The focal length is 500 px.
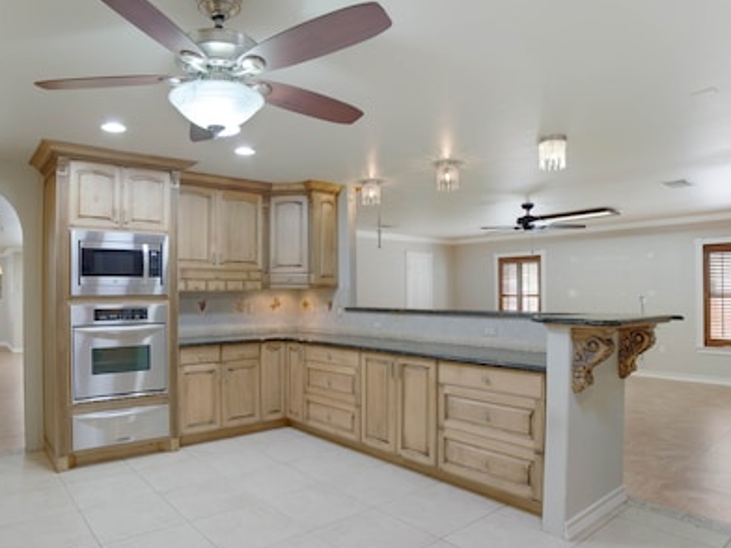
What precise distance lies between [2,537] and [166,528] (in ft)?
2.81

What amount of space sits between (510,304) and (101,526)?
8.80 m

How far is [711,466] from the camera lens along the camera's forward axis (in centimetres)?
400

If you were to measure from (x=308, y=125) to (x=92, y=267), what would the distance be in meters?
1.88

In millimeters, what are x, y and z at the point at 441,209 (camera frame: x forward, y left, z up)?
(7135, -985, 863)

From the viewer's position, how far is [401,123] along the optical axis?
3.36 metres

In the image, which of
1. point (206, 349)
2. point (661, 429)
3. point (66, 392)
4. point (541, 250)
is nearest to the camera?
point (66, 392)

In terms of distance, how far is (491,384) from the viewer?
317cm

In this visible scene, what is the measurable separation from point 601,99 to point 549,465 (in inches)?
81.8

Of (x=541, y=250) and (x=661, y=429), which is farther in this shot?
(x=541, y=250)

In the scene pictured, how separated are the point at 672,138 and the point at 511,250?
625cm

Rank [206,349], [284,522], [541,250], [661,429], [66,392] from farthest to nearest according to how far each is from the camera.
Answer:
[541,250] → [661,429] → [206,349] → [66,392] → [284,522]

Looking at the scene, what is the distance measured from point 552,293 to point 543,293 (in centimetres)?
18

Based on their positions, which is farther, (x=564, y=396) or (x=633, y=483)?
(x=633, y=483)

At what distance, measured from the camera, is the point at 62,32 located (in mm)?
1971

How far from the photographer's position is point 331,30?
148 centimetres

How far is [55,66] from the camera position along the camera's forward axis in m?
2.24

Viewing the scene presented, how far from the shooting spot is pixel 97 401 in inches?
136

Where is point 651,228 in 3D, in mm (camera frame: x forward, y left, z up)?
(8278, -4263, 657)

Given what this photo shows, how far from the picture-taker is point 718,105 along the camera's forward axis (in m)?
3.27

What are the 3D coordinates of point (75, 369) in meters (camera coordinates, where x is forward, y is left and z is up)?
(3.37, 2.12, -0.70)

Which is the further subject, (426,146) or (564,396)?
(426,146)

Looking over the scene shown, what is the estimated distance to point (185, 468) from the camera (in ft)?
11.4
